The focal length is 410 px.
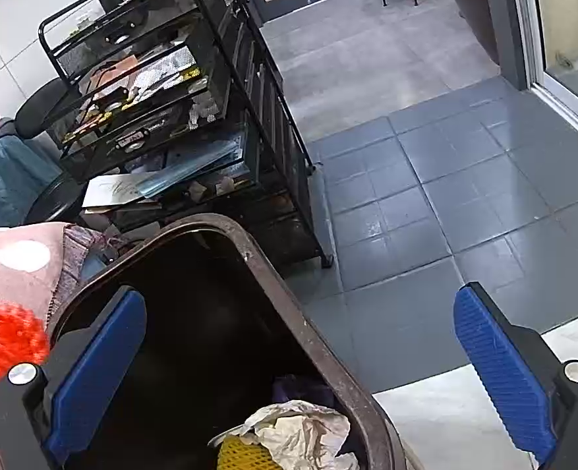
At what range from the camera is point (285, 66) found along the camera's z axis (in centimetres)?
263.9

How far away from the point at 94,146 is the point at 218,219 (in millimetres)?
471

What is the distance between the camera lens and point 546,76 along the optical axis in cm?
113.8

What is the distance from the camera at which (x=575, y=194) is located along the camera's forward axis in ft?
2.94

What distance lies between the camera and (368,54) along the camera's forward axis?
226.0cm

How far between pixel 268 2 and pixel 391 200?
346.9 centimetres

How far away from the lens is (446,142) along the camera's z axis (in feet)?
4.24

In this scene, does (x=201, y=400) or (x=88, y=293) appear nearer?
(x=88, y=293)

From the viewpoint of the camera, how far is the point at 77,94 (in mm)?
716

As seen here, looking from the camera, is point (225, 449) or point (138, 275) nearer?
point (138, 275)

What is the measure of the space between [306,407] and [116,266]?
222 mm

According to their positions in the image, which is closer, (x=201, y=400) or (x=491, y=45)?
(x=201, y=400)

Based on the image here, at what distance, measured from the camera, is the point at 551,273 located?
31.72 inches

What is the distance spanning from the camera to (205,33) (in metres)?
0.64

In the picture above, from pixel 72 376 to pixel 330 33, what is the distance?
10.436ft

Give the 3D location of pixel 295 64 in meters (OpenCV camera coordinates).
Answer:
(0.041, -1.149, 2.573)

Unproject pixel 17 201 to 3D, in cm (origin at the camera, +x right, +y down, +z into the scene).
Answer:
(-86.0, -7.7, 107.5)

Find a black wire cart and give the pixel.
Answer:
(174, 110)
